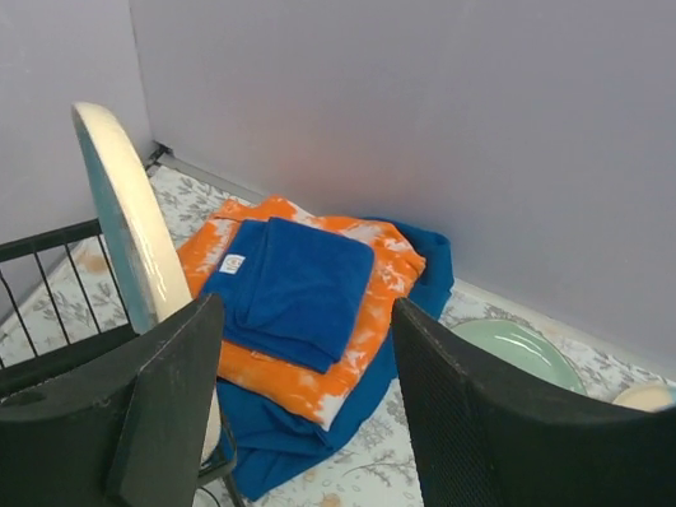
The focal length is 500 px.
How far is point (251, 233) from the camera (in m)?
0.597
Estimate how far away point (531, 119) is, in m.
0.501
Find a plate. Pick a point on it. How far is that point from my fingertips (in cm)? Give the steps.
Where the fingertips would meet: at (303, 307), depth ≈ 14.9 cm
Plate: at (520, 347), depth ≈ 61.8 cm
Ahead = object depth - fingertip depth = 61.8 - 14.9 = 46.9 cm
Right of the fingertips ≈ 26.5 cm
Down from the fingertips ≈ 10.7 cm
Total distance = sqrt(ahead^2 + right^2 + down^2) = sqrt(46.9^2 + 26.5^2 + 10.7^2) = 54.9 cm
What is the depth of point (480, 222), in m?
0.621
